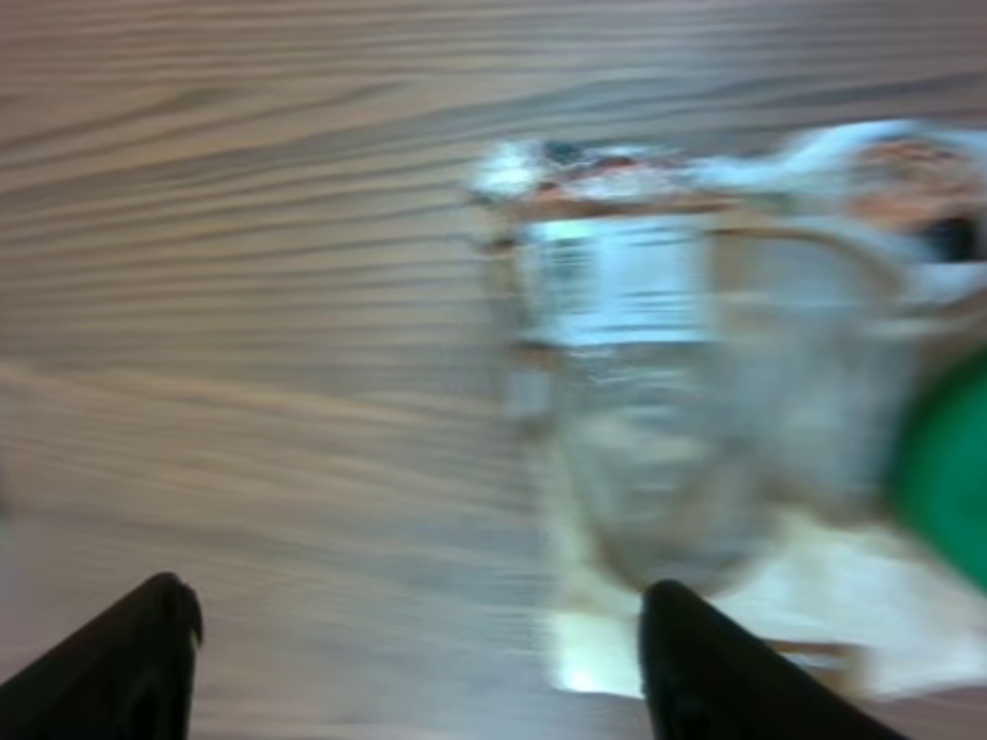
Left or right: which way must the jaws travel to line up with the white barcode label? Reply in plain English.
Right, as far as I can tell.
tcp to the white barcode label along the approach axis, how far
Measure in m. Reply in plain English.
0.122 m forward.
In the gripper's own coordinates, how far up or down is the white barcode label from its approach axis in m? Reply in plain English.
0.015 m up relative to the gripper axis.
